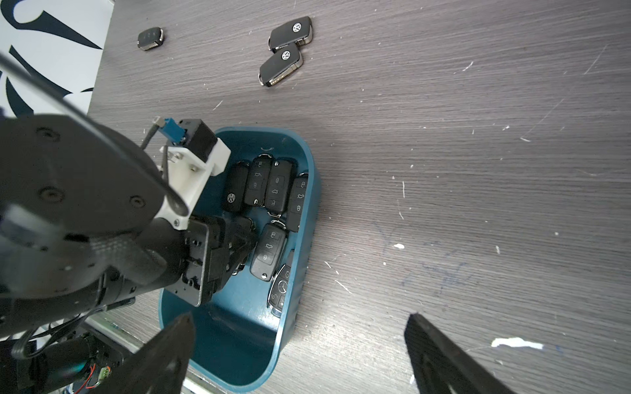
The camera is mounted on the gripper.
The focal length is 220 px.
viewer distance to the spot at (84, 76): 570 mm.
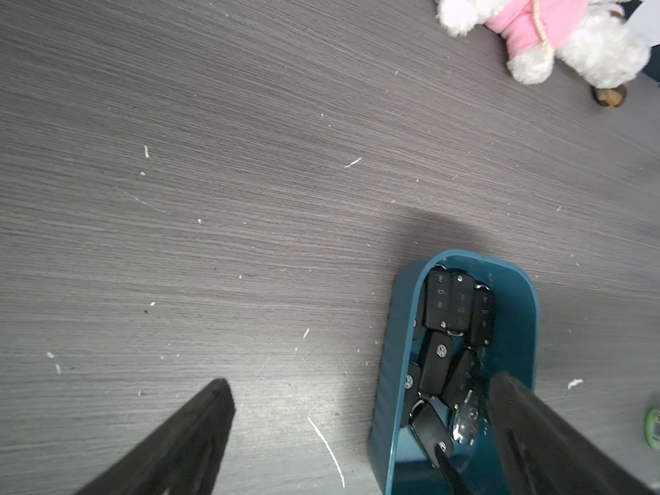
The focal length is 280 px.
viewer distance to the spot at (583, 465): 56 mm.
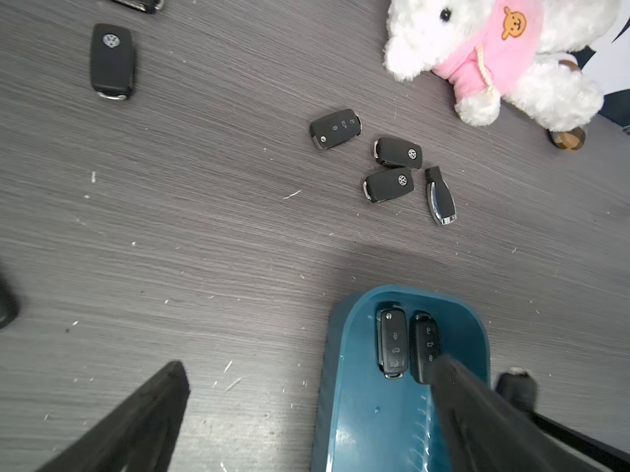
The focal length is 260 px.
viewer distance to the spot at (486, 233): 396 mm.
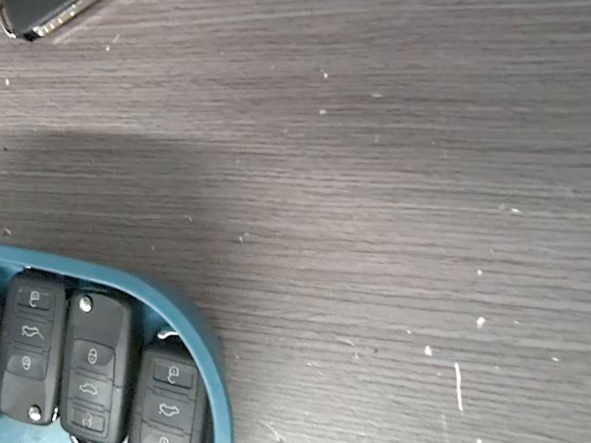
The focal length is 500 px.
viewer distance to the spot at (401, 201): 221 mm.
